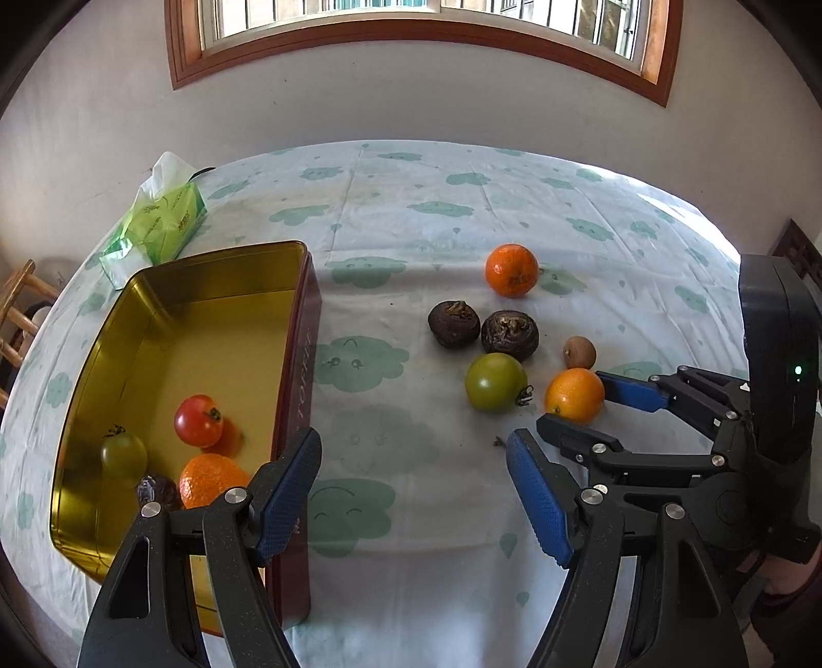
Question: in the photo, does the tangerine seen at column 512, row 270 have to go down or up to get to the green tomato seen at column 494, row 379?
Answer: down

Question: Robot gripper fingers open to 50 millimeters: is the green tomato seen at column 494, row 379 too wide to fit between them? (Y/N)
Answer: N

